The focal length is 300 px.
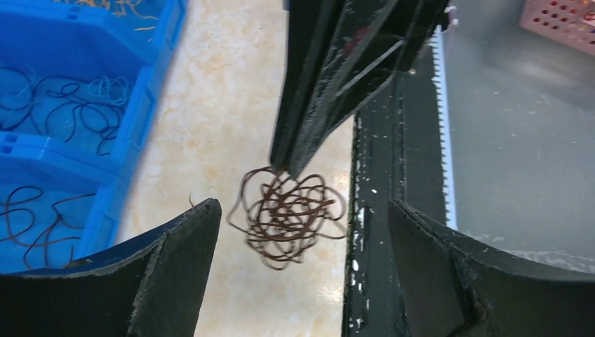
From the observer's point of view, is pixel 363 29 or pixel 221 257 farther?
pixel 221 257

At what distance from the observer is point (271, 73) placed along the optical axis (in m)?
0.440

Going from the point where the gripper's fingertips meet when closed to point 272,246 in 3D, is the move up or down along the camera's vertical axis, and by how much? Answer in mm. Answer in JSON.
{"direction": "down", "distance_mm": 71}

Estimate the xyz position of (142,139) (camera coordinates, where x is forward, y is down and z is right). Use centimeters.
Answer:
(36.2, -3.5, -19.2)

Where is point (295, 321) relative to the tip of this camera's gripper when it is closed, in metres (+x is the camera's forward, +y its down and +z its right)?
(0.180, 0.148, -0.008)

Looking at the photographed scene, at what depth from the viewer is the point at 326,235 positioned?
36.4cm

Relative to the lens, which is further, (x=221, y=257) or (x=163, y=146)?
(x=163, y=146)

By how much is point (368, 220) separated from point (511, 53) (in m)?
0.372

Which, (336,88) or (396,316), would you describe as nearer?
(336,88)

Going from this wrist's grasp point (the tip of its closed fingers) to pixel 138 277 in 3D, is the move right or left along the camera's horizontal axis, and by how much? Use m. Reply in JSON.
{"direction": "left", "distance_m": 0.042}

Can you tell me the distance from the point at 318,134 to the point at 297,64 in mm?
32

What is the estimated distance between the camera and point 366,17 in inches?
3.96

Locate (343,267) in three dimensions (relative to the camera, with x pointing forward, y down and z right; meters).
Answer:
(0.354, 0.116, 0.048)

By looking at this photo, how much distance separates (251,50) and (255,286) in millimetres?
330

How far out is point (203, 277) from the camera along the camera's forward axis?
0.412ft

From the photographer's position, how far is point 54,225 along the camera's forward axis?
1.111 ft

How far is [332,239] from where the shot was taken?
36.4cm

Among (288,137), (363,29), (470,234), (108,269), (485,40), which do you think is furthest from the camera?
(485,40)

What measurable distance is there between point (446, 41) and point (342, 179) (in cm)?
29.5

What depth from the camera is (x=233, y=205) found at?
14.53 inches

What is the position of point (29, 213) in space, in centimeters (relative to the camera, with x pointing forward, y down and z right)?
(34.3, 5.1, -31.3)

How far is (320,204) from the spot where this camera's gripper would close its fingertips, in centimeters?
23.0

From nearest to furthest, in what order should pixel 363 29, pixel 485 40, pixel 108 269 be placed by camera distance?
1. pixel 108 269
2. pixel 363 29
3. pixel 485 40

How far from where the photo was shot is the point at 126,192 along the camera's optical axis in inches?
13.34

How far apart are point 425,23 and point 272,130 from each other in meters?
0.294

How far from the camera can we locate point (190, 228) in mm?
110

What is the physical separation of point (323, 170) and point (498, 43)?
36.8cm
